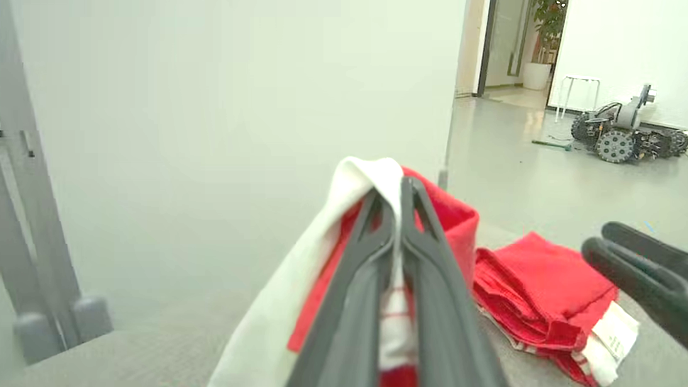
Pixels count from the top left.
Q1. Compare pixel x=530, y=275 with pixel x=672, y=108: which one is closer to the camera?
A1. pixel x=530, y=275

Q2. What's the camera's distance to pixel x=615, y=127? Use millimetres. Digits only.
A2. 2182

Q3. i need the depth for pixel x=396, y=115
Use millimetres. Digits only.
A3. 927

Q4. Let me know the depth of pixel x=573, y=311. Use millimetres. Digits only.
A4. 318

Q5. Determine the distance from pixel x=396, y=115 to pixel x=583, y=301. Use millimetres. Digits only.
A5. 687

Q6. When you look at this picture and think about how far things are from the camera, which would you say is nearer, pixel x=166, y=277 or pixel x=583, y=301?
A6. pixel x=583, y=301

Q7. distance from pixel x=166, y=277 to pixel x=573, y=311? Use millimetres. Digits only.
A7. 643

